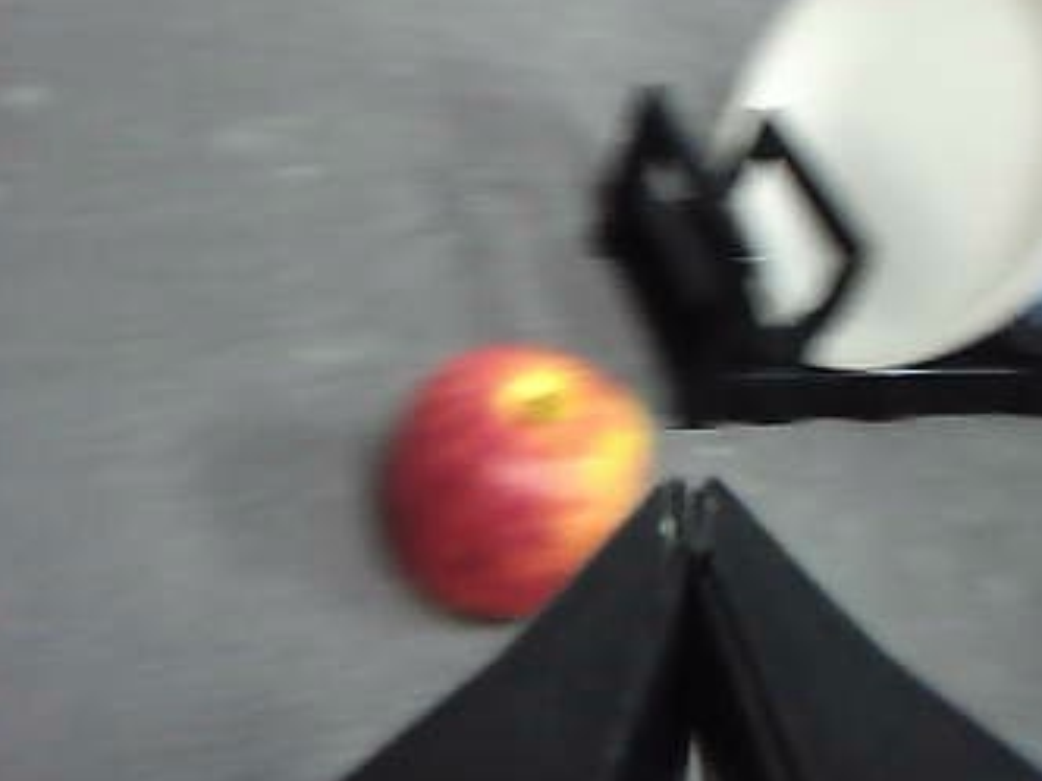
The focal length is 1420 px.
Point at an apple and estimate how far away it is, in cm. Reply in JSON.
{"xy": [513, 481], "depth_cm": 39.3}
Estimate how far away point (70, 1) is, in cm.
64.6
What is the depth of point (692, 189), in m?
0.533
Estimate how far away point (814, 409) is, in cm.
54.8
